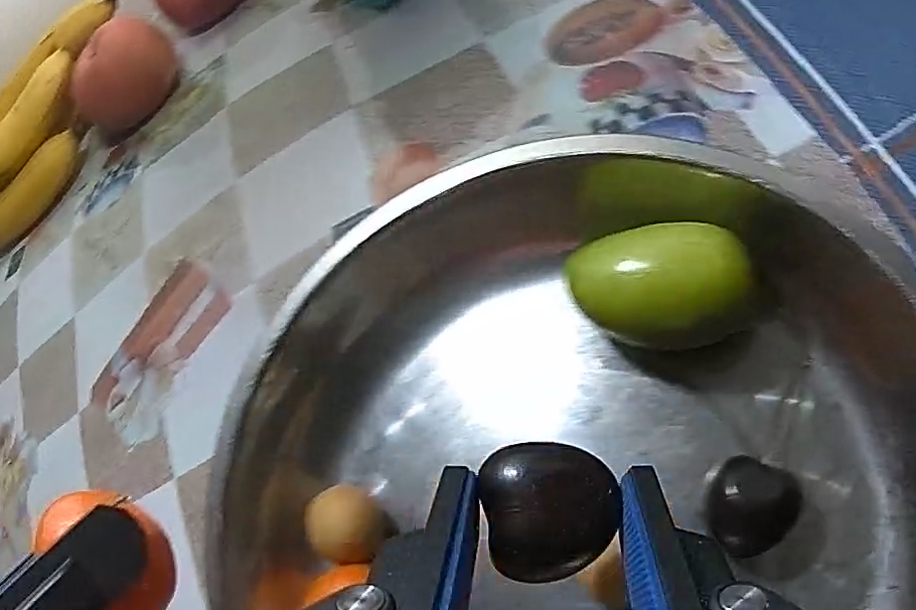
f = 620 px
What's the green mango at column 670, row 286's width? 5.0 cm
Please estimate how far the green mango at column 670, row 286 lies from the steel bowl at column 435, row 340. 8.7 cm
Need depth of the green mango at column 670, row 286 from the camera. 16.5 cm
